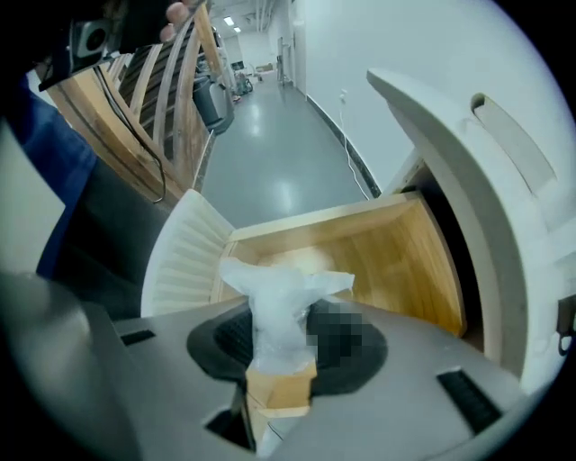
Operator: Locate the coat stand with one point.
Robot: not visible
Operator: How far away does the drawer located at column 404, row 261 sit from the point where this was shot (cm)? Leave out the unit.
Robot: 20.3
